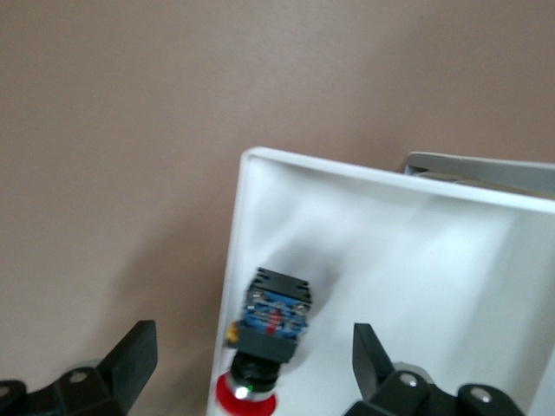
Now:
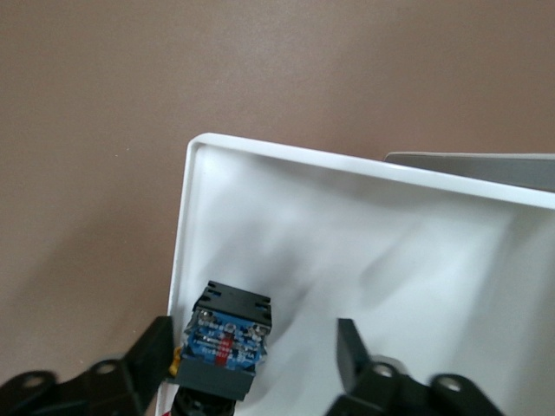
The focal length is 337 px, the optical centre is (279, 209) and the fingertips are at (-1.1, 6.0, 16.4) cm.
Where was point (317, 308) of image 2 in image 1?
[349, 290]
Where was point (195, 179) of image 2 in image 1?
[248, 184]
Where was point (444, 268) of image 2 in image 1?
[458, 258]
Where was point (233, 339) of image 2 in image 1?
[281, 314]
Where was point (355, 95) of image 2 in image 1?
[379, 99]
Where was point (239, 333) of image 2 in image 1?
[286, 309]
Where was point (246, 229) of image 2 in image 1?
[288, 225]
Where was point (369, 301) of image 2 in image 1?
[391, 284]
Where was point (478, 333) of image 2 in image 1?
[488, 312]
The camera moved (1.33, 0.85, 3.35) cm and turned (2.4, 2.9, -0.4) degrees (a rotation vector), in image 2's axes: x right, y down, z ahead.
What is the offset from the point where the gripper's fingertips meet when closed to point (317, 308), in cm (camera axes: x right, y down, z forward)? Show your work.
Same point in image 1: (349, 290)
Lens distortion: small
Corrected for the turn = (349, 290) rotated by (-2.4, -2.9, 0.4) degrees = (331, 305)
Disparity in x = 331 - 317 = 14 px
Pixels from centre = 331 - 279 = 52 px
Depth = (focal length * move right - pixels from centre * move ahead) / disparity = (337 * 1.33 - 52 * 3.35) / 14 = (448.21 - 174.2) / 14 = 274.01 / 14 = 19.6 cm
Right of the camera = (x - centre x) * depth / focal length = (317 - 279) * 19.6 / 337 = 2.2 cm
Down from the camera = (y - centre y) * depth / focal length = (308 - 209) * 19.6 / 337 = 5.8 cm
Offset = (right, down, depth) - fingertips = (2.2, 5.8, 19.6) - (-1.1, 6.0, 16.4) = (3.3, -0.2, 3.2) cm
Between the fingers? no
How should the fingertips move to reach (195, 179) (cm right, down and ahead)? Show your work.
Same point in image 1: (248, 184)
Lens distortion: small
Corrected for the turn = (248, 184) rotated by (-2.4, -2.9, 0.4) degrees = (231, 198)
Disparity in x = 231 - 195 = 36 px
Pixels from centre = 231 - 279 = -48 px
Depth = (focal length * move right - pixels from centre * move ahead) / disparity = (337 * 1.33 - (-48) * 3.35) / 36 = (448.21 - (-160.8)) / 36 = 609.01 / 36 = 16.9 cm
Right of the camera = (x - centre x) * depth / focal length = (195 - 279) * 16.9 / 337 = -4.2 cm
Down from the camera = (y - centre y) * depth / focal length = (179 - 209) * 16.9 / 337 = -1.5 cm
Offset = (right, down, depth) - fingertips = (-4.2, -1.5, 16.9) - (-1.1, 6.0, 16.4) = (-3.1, -7.5, 0.5) cm
Between the fingers? no
